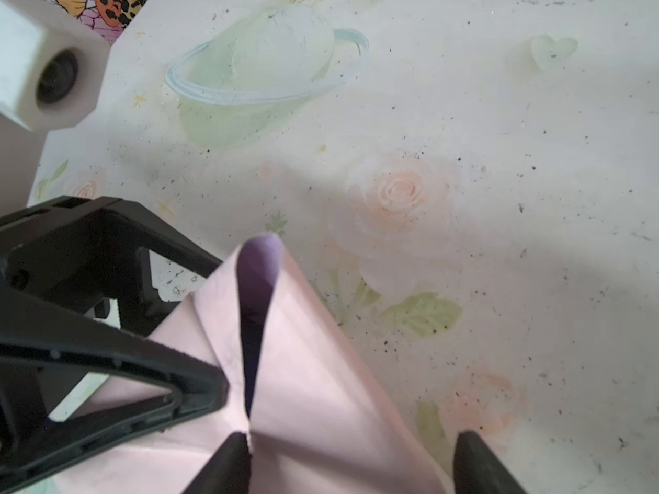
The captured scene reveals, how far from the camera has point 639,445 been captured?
0.548 feet

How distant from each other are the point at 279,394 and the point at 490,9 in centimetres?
35.1

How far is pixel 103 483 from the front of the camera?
0.119m

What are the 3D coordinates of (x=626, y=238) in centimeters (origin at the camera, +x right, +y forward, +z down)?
(18.1, 20.2, -0.5)

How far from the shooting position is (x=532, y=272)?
21.5cm

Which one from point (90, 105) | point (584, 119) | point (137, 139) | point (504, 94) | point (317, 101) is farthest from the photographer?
point (137, 139)

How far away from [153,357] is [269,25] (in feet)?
1.372

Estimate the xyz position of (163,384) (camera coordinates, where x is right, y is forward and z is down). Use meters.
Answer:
(-0.051, 0.112, 0.040)

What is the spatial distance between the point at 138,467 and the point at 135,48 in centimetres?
56.9

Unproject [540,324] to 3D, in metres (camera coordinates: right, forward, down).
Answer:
(0.128, 0.203, 0.044)

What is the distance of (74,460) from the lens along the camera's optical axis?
115 mm

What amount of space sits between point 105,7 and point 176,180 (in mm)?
406

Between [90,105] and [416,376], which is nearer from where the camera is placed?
[90,105]

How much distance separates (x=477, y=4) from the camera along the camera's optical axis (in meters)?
0.313

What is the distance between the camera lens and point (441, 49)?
31.1 centimetres

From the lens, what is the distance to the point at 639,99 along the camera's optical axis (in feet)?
0.747

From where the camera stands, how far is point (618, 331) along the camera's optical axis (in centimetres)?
18.7

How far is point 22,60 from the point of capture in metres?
0.103

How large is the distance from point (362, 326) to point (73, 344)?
6.86 inches

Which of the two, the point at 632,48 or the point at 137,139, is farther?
the point at 137,139

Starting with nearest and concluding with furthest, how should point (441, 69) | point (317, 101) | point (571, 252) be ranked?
point (571, 252) → point (441, 69) → point (317, 101)

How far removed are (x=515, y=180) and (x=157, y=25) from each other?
539 millimetres

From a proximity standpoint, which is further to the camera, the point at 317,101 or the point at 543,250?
the point at 317,101
